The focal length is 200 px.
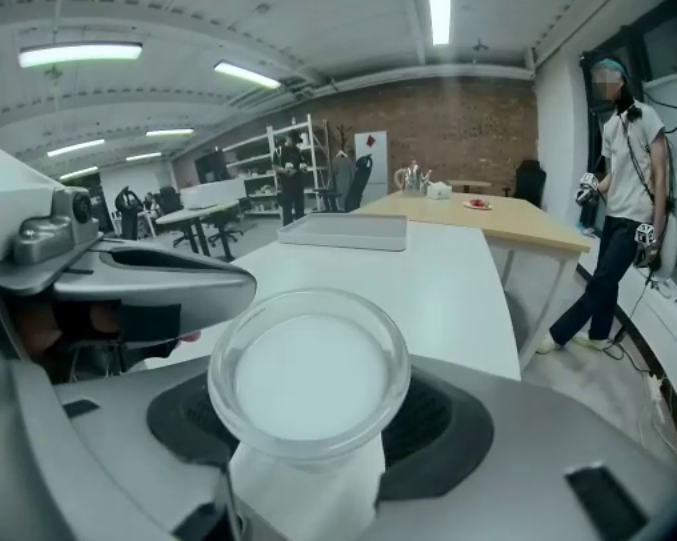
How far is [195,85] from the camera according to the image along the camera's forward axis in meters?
2.128

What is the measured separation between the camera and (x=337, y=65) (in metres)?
2.532

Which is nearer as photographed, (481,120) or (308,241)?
(308,241)

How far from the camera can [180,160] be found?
17.059ft

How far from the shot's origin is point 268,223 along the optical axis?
4.009 m

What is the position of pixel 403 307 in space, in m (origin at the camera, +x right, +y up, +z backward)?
(0.102, -0.058, -0.313)

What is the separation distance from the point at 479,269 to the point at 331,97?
4.357 metres

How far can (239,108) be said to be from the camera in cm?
320.7

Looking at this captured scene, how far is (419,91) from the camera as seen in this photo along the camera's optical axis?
2.593 meters

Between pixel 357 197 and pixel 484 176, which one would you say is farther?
pixel 484 176

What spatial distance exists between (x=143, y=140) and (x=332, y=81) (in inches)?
220.37

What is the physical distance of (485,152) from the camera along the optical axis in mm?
2680

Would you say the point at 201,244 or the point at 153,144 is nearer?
the point at 201,244

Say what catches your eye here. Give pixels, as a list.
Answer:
- cup (307, 376)

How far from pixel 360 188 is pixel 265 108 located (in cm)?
362.6

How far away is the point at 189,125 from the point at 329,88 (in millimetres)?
4138

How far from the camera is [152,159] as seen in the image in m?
4.318

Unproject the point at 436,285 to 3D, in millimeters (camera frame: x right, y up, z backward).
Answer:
(179, -29, -356)
